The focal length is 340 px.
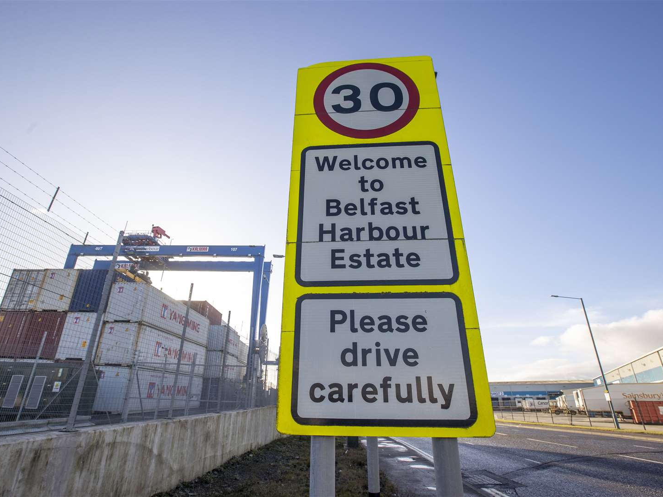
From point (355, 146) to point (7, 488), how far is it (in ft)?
13.7

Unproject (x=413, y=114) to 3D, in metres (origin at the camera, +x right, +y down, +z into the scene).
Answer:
(0.44, -0.71, 1.79)

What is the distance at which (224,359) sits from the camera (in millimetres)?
8257

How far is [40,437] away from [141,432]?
168cm

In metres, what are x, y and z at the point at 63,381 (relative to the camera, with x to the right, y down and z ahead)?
(-6.71, 3.33, 8.43)

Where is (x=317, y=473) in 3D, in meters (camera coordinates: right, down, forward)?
(-0.05, 0.76, 1.15)

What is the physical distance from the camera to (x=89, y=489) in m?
3.81

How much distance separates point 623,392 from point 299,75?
38.1 meters

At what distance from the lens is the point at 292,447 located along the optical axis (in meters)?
11.5

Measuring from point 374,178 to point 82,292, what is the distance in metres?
12.0

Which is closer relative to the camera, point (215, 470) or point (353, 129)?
point (353, 129)

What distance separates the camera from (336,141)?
1770mm

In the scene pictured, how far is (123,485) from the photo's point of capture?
4.32 metres

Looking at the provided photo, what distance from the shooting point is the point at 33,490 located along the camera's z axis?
3.19 meters

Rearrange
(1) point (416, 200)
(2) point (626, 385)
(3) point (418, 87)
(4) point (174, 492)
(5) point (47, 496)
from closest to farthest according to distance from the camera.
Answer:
(1) point (416, 200) → (3) point (418, 87) → (5) point (47, 496) → (4) point (174, 492) → (2) point (626, 385)

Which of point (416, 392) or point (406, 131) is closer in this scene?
point (416, 392)

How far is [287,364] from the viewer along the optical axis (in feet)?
4.24

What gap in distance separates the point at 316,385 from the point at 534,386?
73.4 meters

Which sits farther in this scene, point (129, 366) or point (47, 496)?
point (129, 366)

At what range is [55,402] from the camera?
776 cm

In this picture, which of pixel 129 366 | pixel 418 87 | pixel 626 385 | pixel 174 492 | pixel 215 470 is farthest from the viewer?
pixel 626 385

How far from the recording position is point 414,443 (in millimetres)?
13007

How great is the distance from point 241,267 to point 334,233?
19.0m
